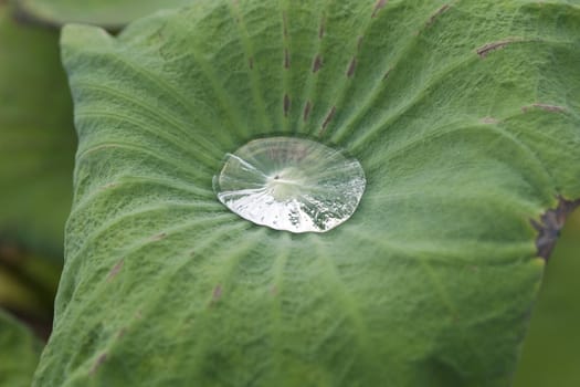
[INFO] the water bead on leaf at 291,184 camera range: 443 mm
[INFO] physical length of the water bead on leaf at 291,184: 55 mm
